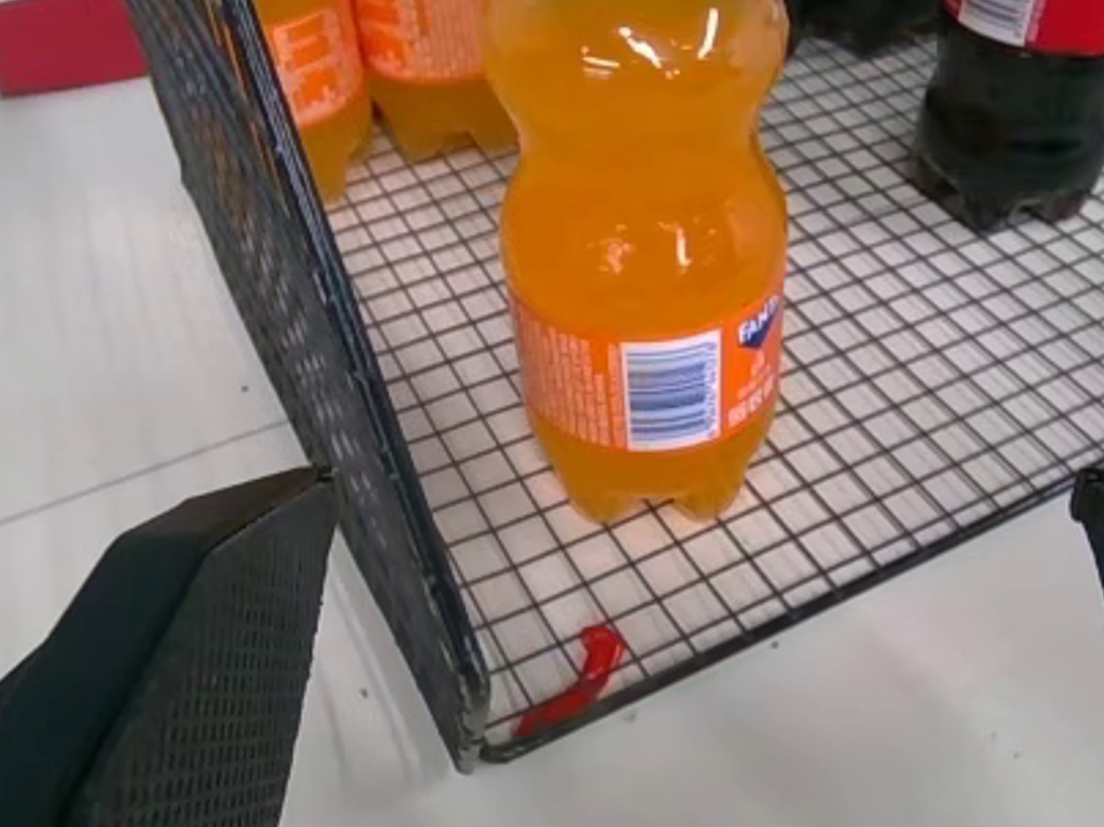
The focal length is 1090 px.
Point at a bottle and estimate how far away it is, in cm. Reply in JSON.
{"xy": [636, 26], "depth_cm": 19.3}
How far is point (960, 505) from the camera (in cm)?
27.6
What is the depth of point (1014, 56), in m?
0.311
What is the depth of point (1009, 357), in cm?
31.4
